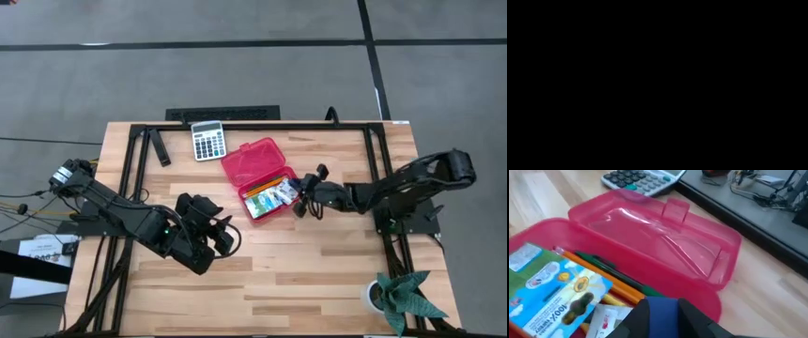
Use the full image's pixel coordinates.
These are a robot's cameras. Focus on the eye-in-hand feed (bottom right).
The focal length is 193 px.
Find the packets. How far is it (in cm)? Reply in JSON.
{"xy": [547, 294], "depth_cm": 15.7}
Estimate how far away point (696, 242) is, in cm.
28.2
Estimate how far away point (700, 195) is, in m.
0.37
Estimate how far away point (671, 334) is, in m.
0.09
